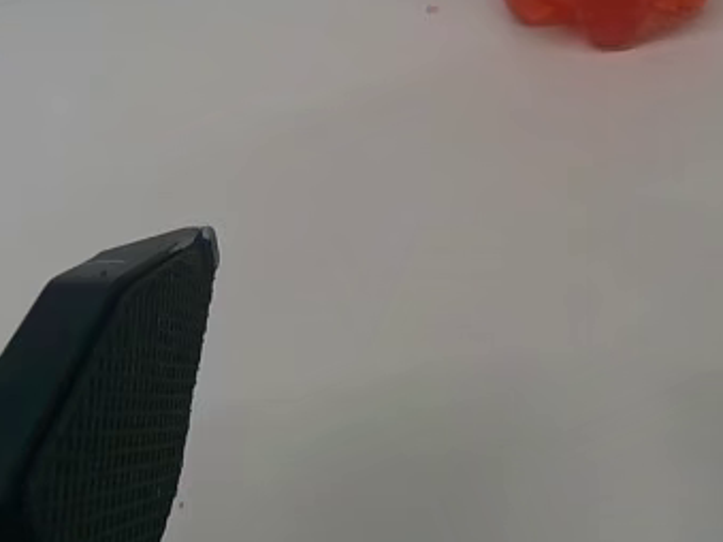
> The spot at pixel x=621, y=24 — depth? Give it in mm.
Maybe 214 mm.
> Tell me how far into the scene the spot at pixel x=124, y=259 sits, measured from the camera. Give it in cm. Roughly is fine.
That's 9 cm.
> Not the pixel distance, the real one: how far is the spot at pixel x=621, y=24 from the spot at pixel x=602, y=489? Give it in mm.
Somewhere around 133 mm.
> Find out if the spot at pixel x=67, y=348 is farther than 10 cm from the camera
No
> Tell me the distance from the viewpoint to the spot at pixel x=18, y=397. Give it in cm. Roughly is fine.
Somewhere near 7 cm.
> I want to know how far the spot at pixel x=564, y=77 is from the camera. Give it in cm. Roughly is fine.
It's about 23 cm away.
